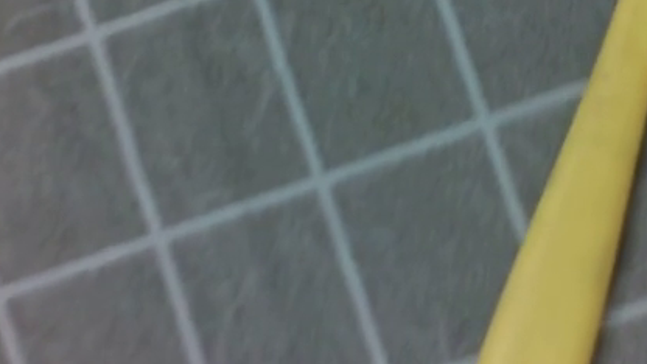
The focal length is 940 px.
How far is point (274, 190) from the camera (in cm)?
22.3
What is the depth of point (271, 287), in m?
0.22
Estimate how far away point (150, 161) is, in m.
0.23
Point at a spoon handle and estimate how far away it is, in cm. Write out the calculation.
Pixel: (537, 352)
Endpoints: (540, 201), (622, 228)
Size in pixels = √((622 − 540)² + (228 − 201)²) = 86 px
Real size ≈ 2.0 cm
Depth = focal length × real size ÷ size in pixels = 940 × 2.0 ÷ 86 = 21.9 cm
